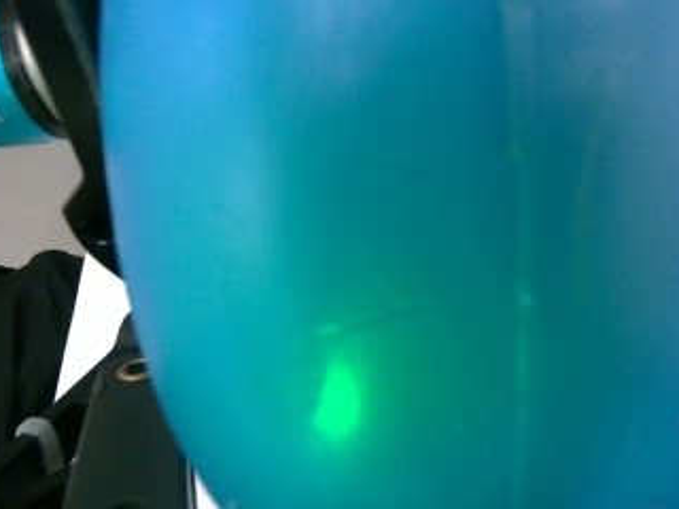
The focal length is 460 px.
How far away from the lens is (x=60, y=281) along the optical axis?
36.0cm

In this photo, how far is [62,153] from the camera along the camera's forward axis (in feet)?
3.62

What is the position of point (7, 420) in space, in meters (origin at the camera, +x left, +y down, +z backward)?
(0.246, 0.124, -0.337)

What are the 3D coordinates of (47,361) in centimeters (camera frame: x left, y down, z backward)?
(22.6, 8.3, -35.2)

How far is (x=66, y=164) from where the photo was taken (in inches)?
42.57

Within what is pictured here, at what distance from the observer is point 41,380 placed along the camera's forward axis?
13.75 inches

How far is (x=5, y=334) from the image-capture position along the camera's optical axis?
0.35 metres

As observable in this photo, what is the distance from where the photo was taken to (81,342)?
0.755ft

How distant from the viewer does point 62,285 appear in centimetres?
36.0

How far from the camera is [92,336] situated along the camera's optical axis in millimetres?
231

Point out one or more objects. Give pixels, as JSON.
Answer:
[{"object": "blue bottle", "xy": [438, 244]}]
